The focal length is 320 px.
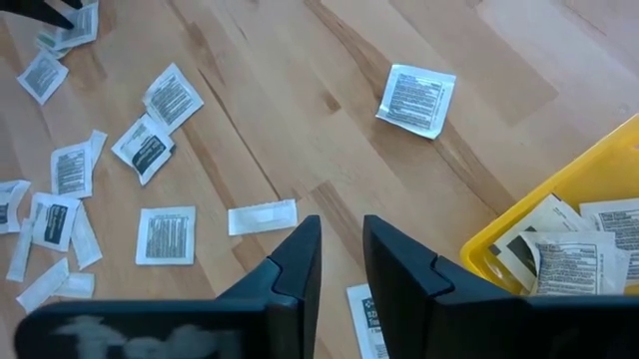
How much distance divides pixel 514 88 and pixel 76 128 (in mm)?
414

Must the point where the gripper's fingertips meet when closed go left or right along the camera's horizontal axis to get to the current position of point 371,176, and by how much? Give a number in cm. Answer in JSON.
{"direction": "right", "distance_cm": 3.2}

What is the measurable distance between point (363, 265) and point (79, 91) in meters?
0.349

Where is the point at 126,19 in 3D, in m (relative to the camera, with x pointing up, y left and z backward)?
(0.174, 0.210, -0.354)

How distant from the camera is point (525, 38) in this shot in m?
0.249

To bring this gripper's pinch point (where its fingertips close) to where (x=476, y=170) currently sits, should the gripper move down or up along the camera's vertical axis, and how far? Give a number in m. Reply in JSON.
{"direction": "up", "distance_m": 0.024}

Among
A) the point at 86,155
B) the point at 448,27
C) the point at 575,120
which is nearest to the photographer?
the point at 575,120

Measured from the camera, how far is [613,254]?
191 millimetres

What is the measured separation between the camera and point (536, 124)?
0.236 m

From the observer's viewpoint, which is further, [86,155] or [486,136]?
[86,155]

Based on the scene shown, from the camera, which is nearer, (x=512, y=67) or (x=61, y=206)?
(x=512, y=67)

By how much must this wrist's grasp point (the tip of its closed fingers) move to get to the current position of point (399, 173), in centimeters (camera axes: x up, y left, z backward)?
(2.2, -5.3, -14.3)

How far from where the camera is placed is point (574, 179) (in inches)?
8.57

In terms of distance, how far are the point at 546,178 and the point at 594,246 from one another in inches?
2.09

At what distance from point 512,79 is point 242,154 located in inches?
8.89

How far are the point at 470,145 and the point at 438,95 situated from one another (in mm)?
46

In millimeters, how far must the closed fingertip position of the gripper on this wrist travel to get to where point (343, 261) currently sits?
147

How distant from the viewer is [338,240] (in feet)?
0.828

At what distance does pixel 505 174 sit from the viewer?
0.767 feet

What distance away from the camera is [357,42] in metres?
0.282

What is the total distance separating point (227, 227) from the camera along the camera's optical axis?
0.277 meters

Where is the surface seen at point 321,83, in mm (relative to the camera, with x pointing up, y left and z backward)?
(82, -4, -283)

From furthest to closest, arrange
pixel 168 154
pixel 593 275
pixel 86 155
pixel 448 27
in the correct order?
pixel 86 155, pixel 168 154, pixel 448 27, pixel 593 275

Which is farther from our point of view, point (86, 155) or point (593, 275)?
point (86, 155)

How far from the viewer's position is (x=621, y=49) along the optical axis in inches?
9.13

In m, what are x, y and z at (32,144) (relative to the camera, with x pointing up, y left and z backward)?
(0.036, 0.310, -0.349)

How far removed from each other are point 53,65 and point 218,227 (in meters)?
0.287
